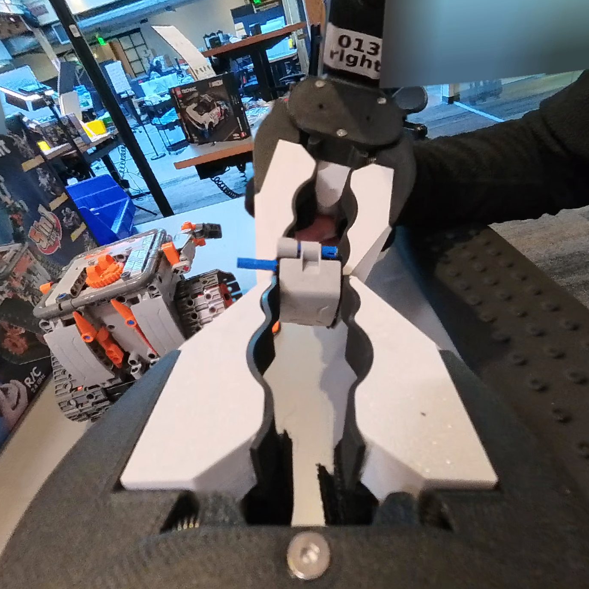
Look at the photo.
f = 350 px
The point at (105,352) is at a depth of 28 centimeters.
The point at (63,582) and the point at (369,411) sit about 6 centimeters from each other.
By my estimate, the point at (539,328) is 24 centimeters from the camera.
From the lens, the point at (215,88) is about 163 centimeters away.
Going straight from the point at (65,29) to the point at (105,352) covers 147 centimeters.
Relative to the camera, the point at (369,411) sits at a depth of 7 centimeters.
Between the point at (63,582) and the point at (156,429), the one closer to the camera is the point at (63,582).
